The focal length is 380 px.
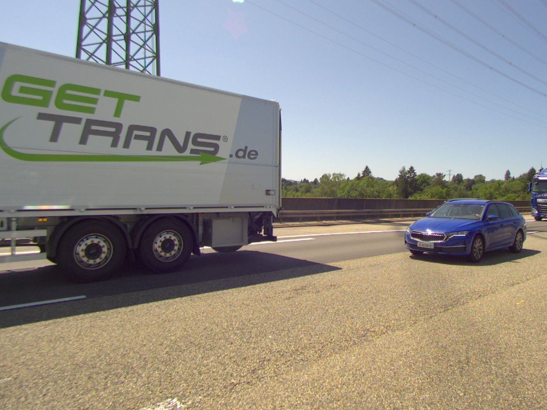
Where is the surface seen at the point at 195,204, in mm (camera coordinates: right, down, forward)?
(-1544, -10, 7710)

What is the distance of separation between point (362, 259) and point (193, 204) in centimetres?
418

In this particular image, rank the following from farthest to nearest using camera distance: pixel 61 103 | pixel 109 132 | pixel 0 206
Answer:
pixel 109 132
pixel 61 103
pixel 0 206

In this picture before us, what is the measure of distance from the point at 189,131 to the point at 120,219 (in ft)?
6.88

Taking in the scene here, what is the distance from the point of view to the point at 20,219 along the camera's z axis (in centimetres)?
650

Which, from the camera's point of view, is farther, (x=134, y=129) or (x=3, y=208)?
(x=134, y=129)

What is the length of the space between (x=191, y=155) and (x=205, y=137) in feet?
1.62

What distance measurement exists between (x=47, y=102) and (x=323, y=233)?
1145 centimetres

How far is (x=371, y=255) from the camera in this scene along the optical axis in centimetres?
972

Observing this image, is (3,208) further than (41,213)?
No

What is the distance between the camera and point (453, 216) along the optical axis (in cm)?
956

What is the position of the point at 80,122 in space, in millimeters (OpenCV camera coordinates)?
(-3172, -1311, 6442)

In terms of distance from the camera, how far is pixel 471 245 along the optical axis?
27.7ft

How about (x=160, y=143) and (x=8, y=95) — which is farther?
(x=160, y=143)

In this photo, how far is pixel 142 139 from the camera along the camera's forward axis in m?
7.06

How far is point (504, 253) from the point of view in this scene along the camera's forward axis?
995 cm

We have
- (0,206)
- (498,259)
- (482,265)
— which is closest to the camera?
(0,206)

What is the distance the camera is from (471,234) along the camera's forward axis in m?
8.50

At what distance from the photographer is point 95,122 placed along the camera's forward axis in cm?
658

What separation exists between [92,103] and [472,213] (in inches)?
344

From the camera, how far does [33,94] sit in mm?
6060

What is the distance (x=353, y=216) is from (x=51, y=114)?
19778 mm

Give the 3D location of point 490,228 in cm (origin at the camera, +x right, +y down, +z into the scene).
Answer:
(536, 57, 896)
